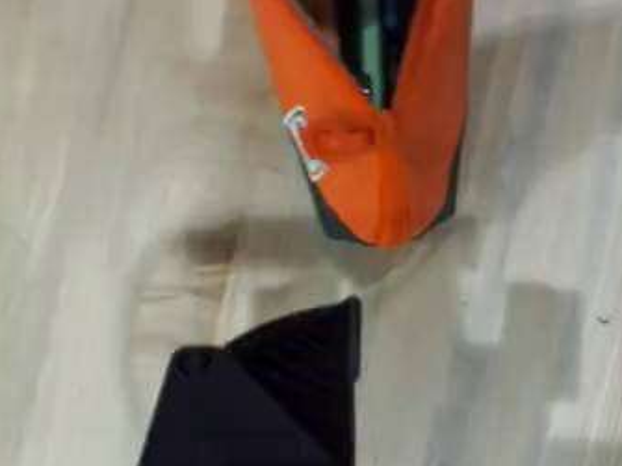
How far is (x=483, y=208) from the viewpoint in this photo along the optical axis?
1.298ft

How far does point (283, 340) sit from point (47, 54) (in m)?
0.313

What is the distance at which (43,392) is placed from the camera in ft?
1.296

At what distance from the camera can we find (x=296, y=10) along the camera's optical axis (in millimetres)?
332

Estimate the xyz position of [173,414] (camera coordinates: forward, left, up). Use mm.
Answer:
(140, 28, -38)

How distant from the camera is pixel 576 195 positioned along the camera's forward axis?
39.4 centimetres

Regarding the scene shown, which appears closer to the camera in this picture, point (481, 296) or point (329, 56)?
point (329, 56)

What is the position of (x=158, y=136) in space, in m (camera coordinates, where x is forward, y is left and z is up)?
(0.407, 0.088, 0.056)

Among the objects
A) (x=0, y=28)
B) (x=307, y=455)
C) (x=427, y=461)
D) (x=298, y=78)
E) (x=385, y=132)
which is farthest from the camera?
(x=0, y=28)

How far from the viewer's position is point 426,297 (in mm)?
392

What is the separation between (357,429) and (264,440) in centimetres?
26.8

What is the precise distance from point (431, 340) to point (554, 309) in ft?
0.247

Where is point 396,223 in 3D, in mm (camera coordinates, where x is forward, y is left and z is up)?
(335, -43, 5)

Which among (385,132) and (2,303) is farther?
(2,303)

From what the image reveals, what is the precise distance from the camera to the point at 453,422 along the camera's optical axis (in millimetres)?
385

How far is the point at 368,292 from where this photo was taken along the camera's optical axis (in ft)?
1.291

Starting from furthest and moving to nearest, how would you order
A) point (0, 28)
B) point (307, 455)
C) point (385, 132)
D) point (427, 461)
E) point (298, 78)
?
point (0, 28), point (427, 461), point (298, 78), point (385, 132), point (307, 455)

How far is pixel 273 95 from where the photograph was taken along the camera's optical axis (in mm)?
406

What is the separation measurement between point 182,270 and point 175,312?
25 millimetres

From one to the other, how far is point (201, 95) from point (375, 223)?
0.140m

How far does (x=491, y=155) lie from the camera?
0.398 meters

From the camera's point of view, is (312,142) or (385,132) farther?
(312,142)

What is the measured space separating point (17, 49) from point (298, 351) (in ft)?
1.077
